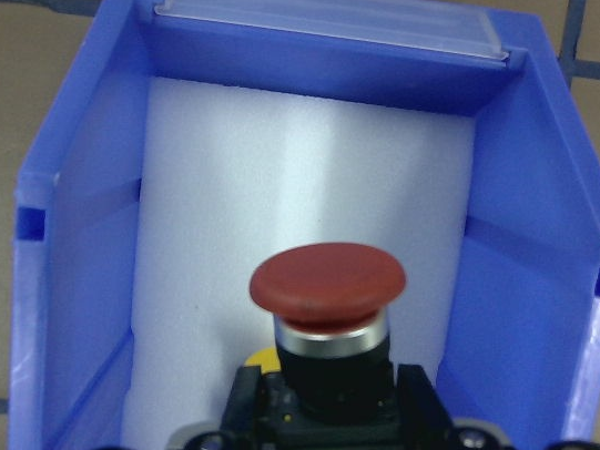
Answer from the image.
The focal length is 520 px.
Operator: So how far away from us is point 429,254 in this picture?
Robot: about 11 inches
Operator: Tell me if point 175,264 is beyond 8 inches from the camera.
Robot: yes
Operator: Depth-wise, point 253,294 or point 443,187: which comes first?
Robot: point 253,294
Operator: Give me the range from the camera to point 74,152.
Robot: about 7 inches
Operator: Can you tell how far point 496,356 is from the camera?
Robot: about 10 inches
